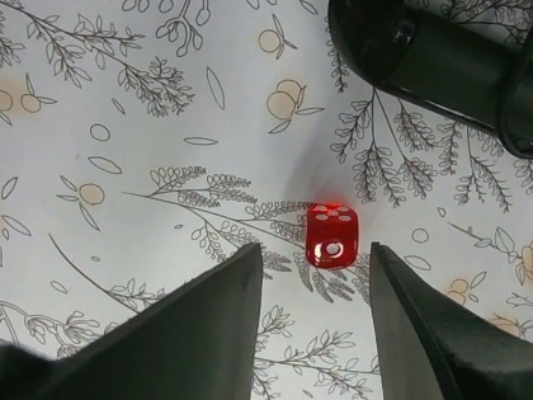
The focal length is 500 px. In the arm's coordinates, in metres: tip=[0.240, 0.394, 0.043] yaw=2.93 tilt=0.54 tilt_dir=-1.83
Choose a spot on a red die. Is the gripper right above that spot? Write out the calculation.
Red die: pixel (333, 234)
Where the gripper would land: (313, 235)
Offset right in the picture ≈ 0.007 m
Offset up in the picture ≈ 0.000 m
Picture right, in the arm's axes = (cos(yaw), sin(yaw)) = (cos(2.93), sin(2.93)) = (-0.978, 0.210)
Picture up, in the arm's axes = (-sin(yaw), cos(yaw)) = (-0.210, -0.978)
Move = offset right * picture right + offset up * picture up = 0.007 * (-0.978, 0.210) + 0.000 * (-0.210, -0.978) = (-0.007, 0.001) m
Goal = tip + move = (0.240, 0.394) + (-0.007, 0.001) = (0.233, 0.395) m
Distance to move = sqrt((-0.007)^2 + 0.001^2) = 0.007 m
Lined up (within 0.02 m)? 0.007 < 0.02, so yes
